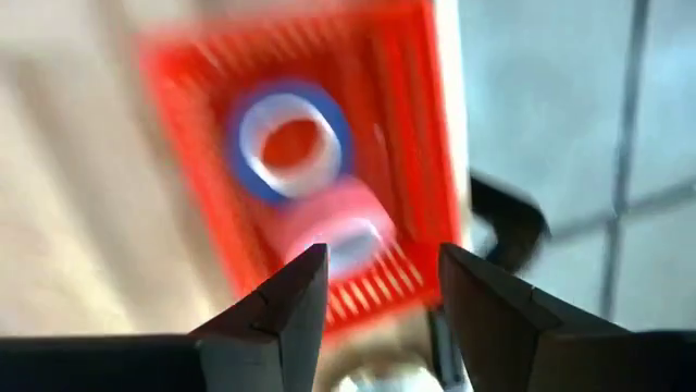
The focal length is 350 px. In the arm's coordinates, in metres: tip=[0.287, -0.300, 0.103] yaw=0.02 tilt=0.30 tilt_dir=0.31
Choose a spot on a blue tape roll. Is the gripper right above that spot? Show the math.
Blue tape roll: pixel (241, 154)
Where the gripper would land: (338, 199)
Error right in the image ≈ -0.044 m
Error up in the image ≈ 0.023 m
Image right, in the arm's axes = (cos(yaw), sin(yaw)) = (cos(0.02), sin(0.02)) = (1.000, 0.020)
Image up, in the arm's axes = (-sin(yaw), cos(yaw)) = (-0.020, 1.000)
Move = error right * image right + error up * image up = -0.044 * (1.000, 0.020) + 0.023 * (-0.020, 1.000) = (-0.044, 0.022) m
New position = tip + move = (0.287, -0.300) + (-0.044, 0.022) = (0.243, -0.278) m
Length of the move = sqrt((-0.044)^2 + 0.022^2) = 0.049 m
Lined up (within 0.02 m)? 0.049 >= 0.02, so no
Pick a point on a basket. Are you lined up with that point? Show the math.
Basket: pixel (409, 132)
Where the gripper would land: (338, 199)
Error right in the image ≈ 0.036 m
Error up in the image ≈ 0.030 m
Image right, in the arm's axes = (cos(yaw), sin(yaw)) = (cos(0.02), sin(0.02)) = (1.000, 0.020)
Image up, in the arm's axes = (-sin(yaw), cos(yaw)) = (-0.020, 1.000)
Move = error right * image right + error up * image up = 0.036 * (1.000, 0.020) + 0.030 * (-0.020, 1.000) = (0.035, 0.031) m
New position = tip + move = (0.287, -0.300) + (0.035, 0.031) = (0.322, -0.269) m
Length of the move = sqrt(0.035^2 + 0.031^2) = 0.047 m
Lined up (within 0.02 m)? 0.047 >= 0.02, so no
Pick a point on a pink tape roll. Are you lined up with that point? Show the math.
Pink tape roll: pixel (339, 228)
Where the gripper would land: (338, 199)
Error right in the image ≈ -0.001 m
Error up in the image ≈ -0.013 m
Image right, in the arm's axes = (cos(yaw), sin(yaw)) = (cos(0.02), sin(0.02)) = (1.000, 0.020)
Image up, in the arm's axes = (-sin(yaw), cos(yaw)) = (-0.020, 1.000)
Move = error right * image right + error up * image up = -0.001 * (1.000, 0.020) + (-0.013) * (-0.020, 1.000) = (-0.001, -0.013) m
New position = tip + move = (0.287, -0.300) + (-0.001, -0.013) = (0.286, -0.313) m
Length of the move = sqrt((-0.001)^2 + (-0.013)^2) = 0.013 m
Lined up (within 0.02 m)? 0.013 < 0.02, so yes
